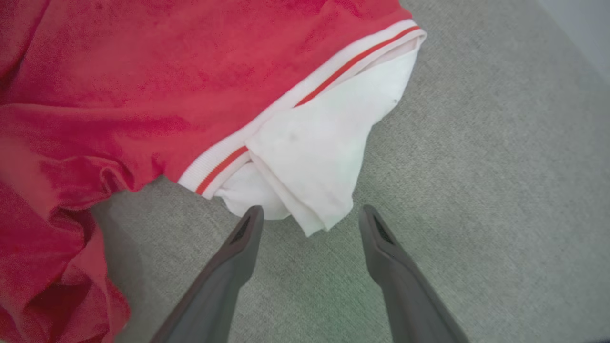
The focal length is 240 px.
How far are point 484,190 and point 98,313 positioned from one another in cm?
23.8

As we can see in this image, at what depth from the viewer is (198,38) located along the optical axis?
13.3 centimetres

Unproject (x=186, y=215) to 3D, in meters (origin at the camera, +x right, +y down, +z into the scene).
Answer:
(-0.069, 0.027, 0.139)

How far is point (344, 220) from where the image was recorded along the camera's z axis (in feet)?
0.470

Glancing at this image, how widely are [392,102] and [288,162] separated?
0.066 m

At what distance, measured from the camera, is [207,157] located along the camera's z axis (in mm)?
121

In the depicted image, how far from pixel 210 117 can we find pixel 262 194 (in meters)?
0.051

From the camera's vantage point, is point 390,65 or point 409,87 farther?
point 409,87

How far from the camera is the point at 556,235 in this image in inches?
6.32

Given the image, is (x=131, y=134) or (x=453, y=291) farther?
(x=453, y=291)

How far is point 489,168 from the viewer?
0.156 m

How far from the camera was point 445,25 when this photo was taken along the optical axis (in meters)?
0.166

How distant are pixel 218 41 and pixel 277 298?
15.5 cm

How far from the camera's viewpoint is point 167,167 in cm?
12.4

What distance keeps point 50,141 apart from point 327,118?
14.4 cm

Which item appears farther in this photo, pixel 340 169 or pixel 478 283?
pixel 478 283

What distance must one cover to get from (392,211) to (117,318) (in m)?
0.162

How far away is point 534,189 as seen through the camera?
160 millimetres

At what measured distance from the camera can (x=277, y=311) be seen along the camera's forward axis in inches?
5.51

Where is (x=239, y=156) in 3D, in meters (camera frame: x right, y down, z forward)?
(-0.032, -0.008, 0.119)

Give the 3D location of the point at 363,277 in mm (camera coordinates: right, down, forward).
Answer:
(37, 65, 144)
